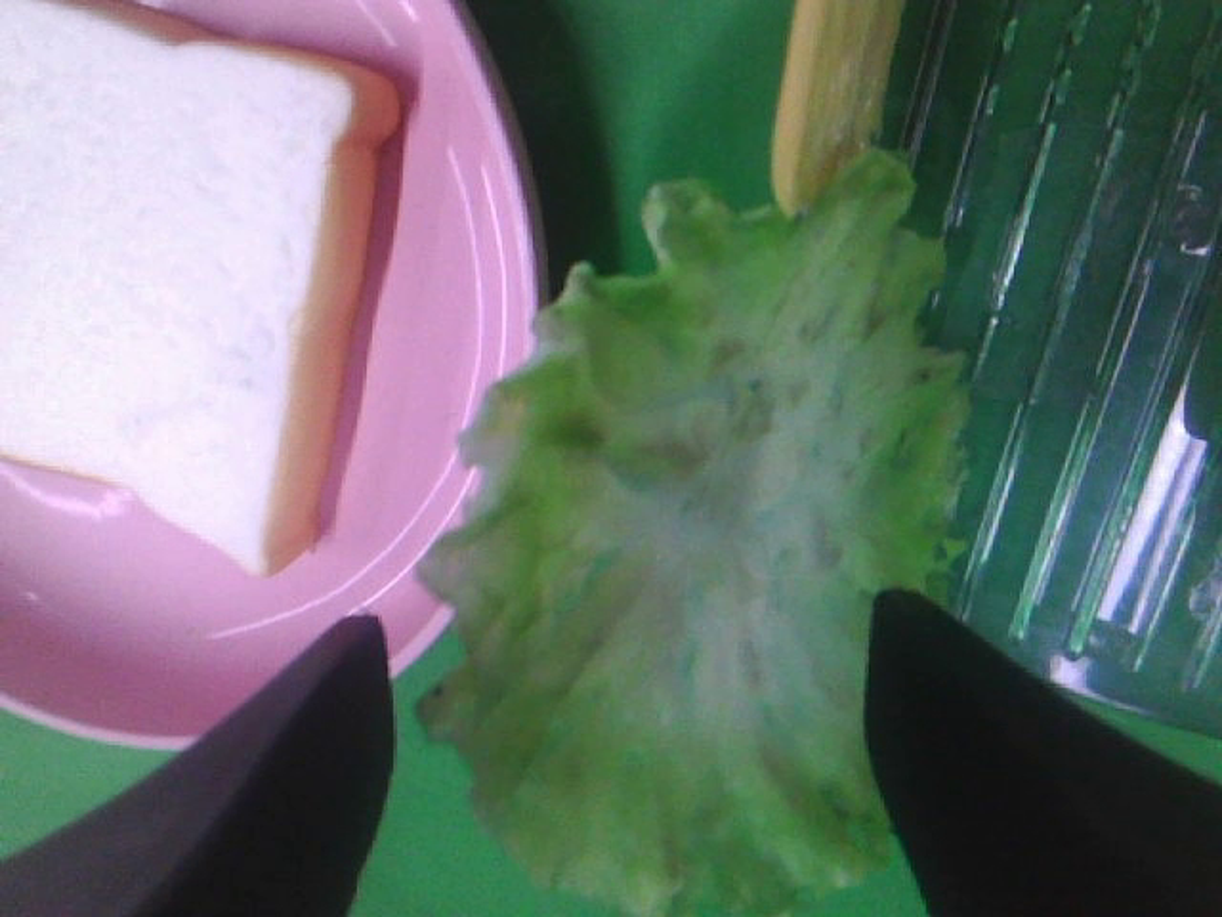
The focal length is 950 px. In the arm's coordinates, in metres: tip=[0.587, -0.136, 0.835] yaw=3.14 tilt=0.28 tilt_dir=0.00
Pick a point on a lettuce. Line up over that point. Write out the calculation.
Lettuce: pixel (707, 572)
Where the gripper would land: (641, 609)
Gap right in the picture ≈ 0.007 m
Gap up in the picture ≈ 0.001 m
Picture right, in the arm's axes = (cos(yaw), sin(yaw)) = (cos(3.14), sin(3.14)) = (-1.000, 0.002)
Picture up, in the arm's axes = (-sin(yaw), cos(yaw)) = (-0.002, -1.000)
Move = gap right · picture right + gap up · picture up = 0.007 · (-1.000, 0.002) + 0.001 · (-0.002, -1.000) = (-0.007, -0.001) m
New position = tip + move = (0.587, -0.136) + (-0.007, -0.001) = (0.580, -0.137) m
Distance to move = √((-0.007)² + (-0.001)²) = 0.007 m
Lined up already (within 0.02 m)? 0.007 < 0.02, so yes
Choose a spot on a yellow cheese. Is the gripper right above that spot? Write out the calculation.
Yellow cheese: pixel (831, 86)
Where the gripper would land: (641, 609)
Gap right in the picture ≈ 0.018 m
Gap up in the picture ≈ 0.069 m
Picture right, in the arm's axes = (cos(yaw), sin(yaw)) = (cos(3.14), sin(3.14)) = (-1.000, 0.002)
Picture up, in the arm's axes = (-sin(yaw), cos(yaw)) = (-0.002, -1.000)
Move = gap right · picture right + gap up · picture up = 0.018 · (-1.000, 0.002) + 0.069 · (-0.002, -1.000) = (-0.018, -0.069) m
New position = tip + move = (0.587, -0.136) + (-0.018, -0.069) = (0.569, -0.205) m
Distance to move = √((-0.018)² + (-0.069)²) = 0.071 m
Lined up (within 0.02 m)? 0.071 ≥ 0.02, so no
